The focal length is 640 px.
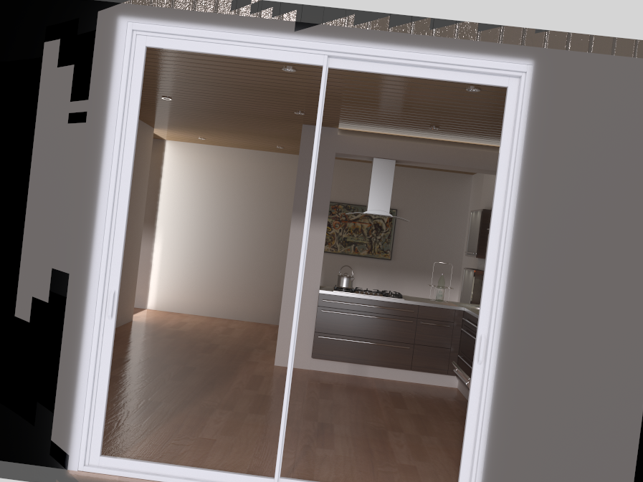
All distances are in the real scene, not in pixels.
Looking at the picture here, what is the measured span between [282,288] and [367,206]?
10.7 feet

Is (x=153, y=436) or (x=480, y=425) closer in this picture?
(x=480, y=425)

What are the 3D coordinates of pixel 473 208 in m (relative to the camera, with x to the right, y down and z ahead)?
(2.29, -0.50, 9.65)

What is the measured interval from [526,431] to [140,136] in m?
6.28

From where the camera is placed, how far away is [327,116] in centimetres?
639

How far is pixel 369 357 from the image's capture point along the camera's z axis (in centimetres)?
698

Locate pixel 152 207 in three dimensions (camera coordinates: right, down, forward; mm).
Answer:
(-2682, -535, 10016)

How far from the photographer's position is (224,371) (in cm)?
650

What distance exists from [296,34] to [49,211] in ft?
5.69

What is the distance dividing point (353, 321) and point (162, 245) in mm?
4267

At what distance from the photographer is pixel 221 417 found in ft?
16.3

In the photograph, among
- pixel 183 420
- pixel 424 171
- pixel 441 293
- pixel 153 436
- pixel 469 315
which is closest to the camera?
pixel 153 436

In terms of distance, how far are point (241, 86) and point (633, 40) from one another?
10.0ft

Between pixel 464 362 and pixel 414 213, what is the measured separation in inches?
152

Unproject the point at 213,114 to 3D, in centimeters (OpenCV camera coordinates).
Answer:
(-120, -141, 709)

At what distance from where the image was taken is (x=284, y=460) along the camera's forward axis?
4221 mm

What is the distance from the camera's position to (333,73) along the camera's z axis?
15.3 ft

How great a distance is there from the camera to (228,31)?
3591 millimetres

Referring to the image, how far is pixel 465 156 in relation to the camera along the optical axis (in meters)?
7.02

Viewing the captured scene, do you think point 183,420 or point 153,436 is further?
point 183,420

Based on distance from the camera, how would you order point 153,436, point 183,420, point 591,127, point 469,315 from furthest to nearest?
point 469,315 → point 183,420 → point 153,436 → point 591,127

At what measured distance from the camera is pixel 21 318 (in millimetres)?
3623

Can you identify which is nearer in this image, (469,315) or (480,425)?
(480,425)
